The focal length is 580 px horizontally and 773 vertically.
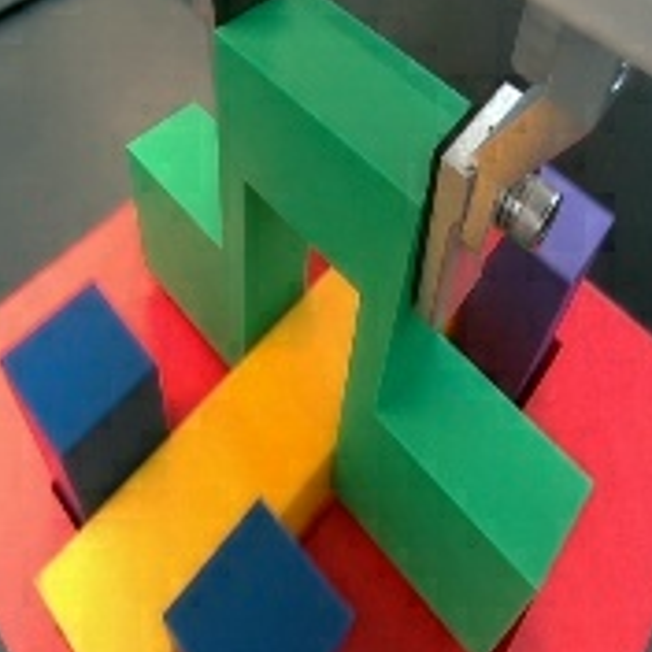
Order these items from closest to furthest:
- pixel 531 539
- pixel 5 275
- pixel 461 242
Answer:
1. pixel 461 242
2. pixel 531 539
3. pixel 5 275

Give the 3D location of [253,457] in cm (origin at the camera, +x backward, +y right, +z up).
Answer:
(-17.2, -2.2, -2.9)

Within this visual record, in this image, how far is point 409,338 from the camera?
14.1 cm

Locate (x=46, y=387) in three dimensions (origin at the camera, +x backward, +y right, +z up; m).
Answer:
(-0.146, -0.072, -0.012)

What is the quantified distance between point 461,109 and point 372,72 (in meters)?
0.020

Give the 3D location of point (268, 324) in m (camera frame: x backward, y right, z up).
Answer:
(-0.196, -0.020, 0.001)

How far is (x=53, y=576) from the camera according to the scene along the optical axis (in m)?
0.152

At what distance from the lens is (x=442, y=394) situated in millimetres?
151

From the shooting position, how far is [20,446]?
0.197 metres

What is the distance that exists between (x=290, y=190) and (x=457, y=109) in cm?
3.9

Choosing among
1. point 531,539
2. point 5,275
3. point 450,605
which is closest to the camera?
point 531,539

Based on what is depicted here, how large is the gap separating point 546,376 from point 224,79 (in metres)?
0.157

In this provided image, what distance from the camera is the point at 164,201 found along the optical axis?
0.183 metres

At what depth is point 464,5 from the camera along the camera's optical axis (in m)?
0.320

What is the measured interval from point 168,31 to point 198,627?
1.146 feet

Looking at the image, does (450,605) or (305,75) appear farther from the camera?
(450,605)

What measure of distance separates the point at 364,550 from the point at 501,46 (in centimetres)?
22.5

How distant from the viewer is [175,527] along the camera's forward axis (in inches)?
6.33

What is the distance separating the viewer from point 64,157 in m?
0.334

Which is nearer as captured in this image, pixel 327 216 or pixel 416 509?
pixel 327 216

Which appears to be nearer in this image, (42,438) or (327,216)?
(327,216)

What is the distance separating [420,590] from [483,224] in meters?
0.100

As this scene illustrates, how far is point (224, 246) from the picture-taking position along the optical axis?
0.554 ft
